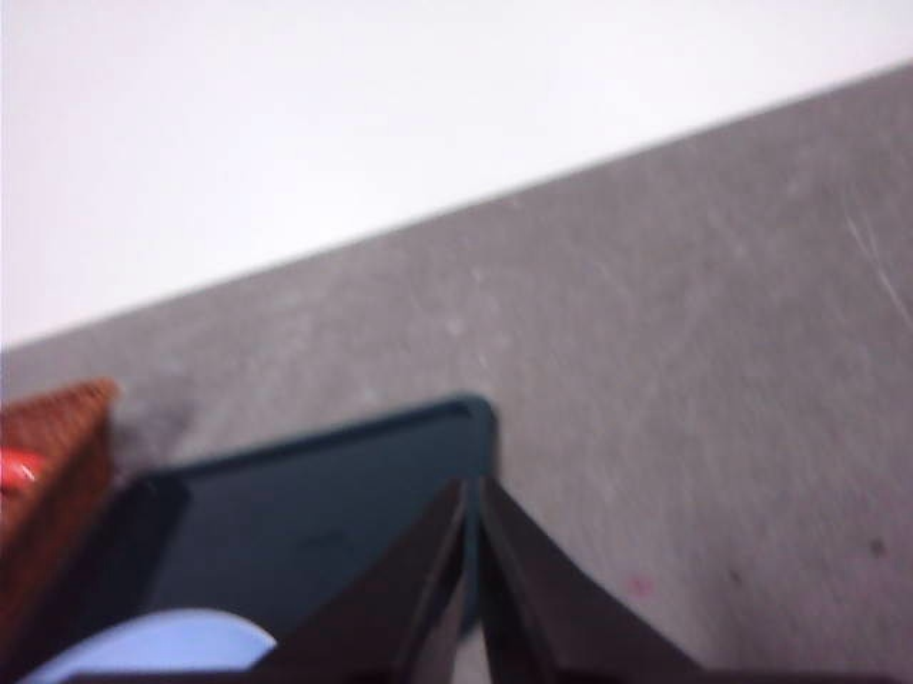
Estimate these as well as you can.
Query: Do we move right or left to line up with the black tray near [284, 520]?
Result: left
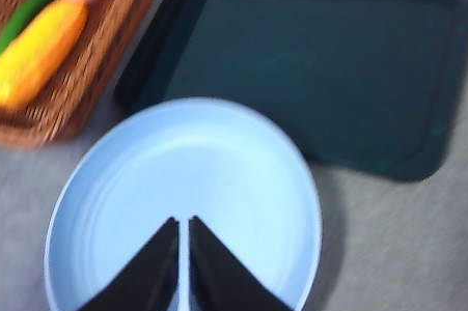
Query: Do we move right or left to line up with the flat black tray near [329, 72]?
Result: right
